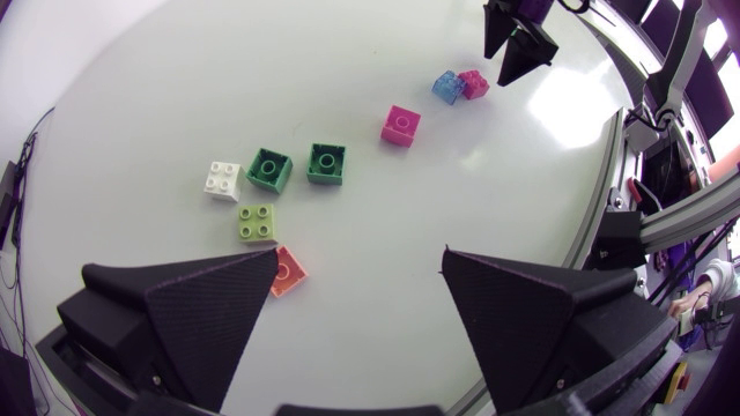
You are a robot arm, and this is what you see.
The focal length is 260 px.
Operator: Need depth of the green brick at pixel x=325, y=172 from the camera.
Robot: roughly 23.4 cm
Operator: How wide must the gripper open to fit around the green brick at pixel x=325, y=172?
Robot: roughly 3.2 cm
